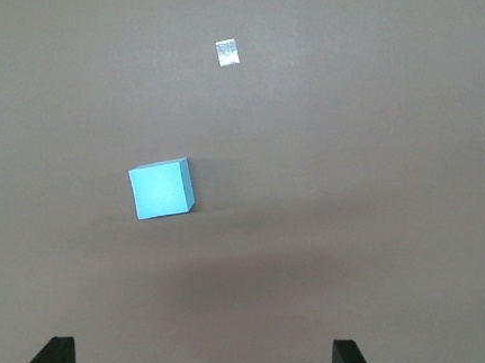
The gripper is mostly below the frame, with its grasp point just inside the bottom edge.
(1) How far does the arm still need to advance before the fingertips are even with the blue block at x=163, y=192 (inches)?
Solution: That'd be 13.5 in.
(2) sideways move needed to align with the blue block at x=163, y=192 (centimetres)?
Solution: Around 7.0 cm left.
